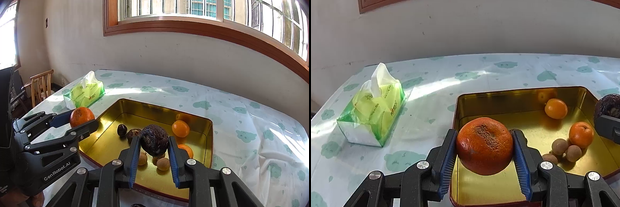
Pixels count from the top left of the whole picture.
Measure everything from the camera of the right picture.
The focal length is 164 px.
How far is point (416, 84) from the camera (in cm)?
39.0
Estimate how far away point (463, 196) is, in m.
0.167
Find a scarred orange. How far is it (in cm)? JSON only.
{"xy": [484, 145], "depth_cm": 9.8}
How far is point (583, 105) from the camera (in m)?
0.273
